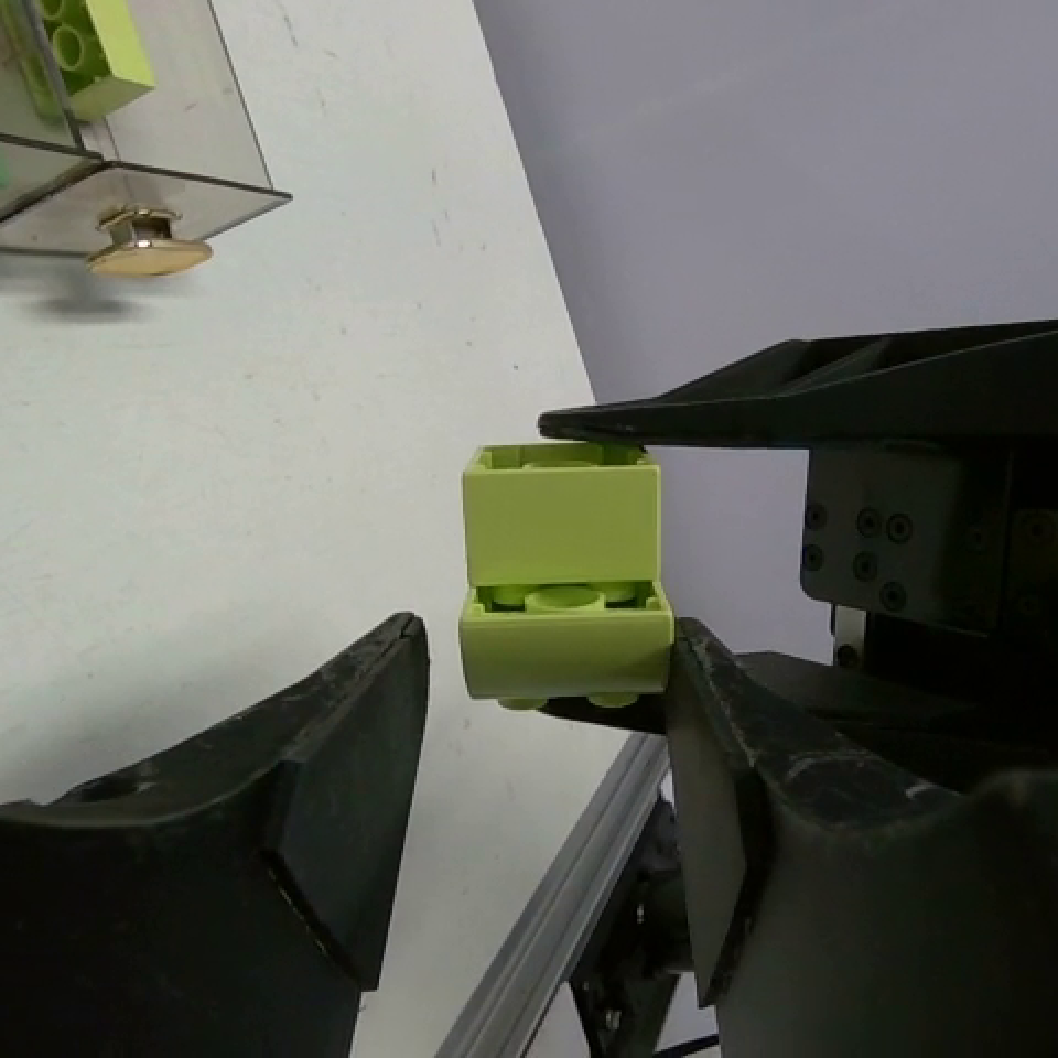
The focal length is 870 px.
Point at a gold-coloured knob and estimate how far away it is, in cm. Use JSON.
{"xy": [142, 247], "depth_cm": 26.3}
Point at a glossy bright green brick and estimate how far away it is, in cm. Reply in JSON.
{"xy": [554, 512], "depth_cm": 14.1}
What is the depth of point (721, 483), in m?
0.766
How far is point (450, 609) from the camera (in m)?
0.459
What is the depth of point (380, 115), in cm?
50.3
